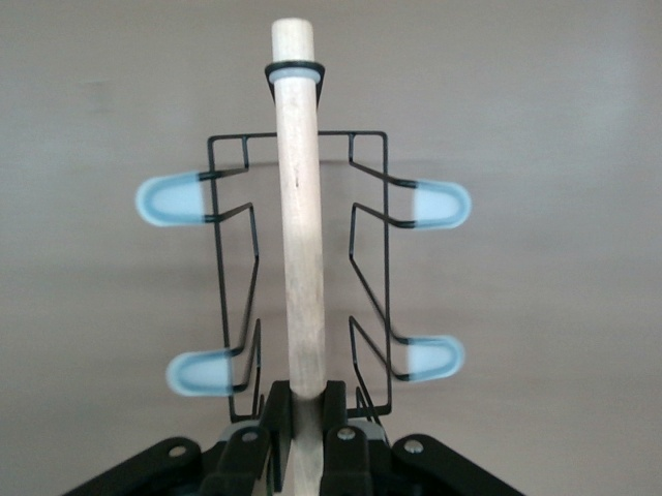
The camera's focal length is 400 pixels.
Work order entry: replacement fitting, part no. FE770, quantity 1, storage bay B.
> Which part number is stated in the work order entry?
The stated part number is FE770.
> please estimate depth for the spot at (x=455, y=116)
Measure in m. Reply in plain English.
0.382 meters or so.
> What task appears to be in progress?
Gripping and handling a wooden rod
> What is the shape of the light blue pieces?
Flat tabs with rounded ends
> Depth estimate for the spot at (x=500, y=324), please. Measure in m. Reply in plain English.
It's about 0.404 meters away.
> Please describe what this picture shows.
A black gripper holds a pale wooden rod in front of a black wire rack with light blue translucent tips, against a plain greyish surface.
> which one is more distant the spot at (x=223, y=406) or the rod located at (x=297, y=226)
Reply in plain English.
The spot at (x=223, y=406) is further away.
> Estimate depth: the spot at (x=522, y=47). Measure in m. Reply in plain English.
Close to 0.374 meters.
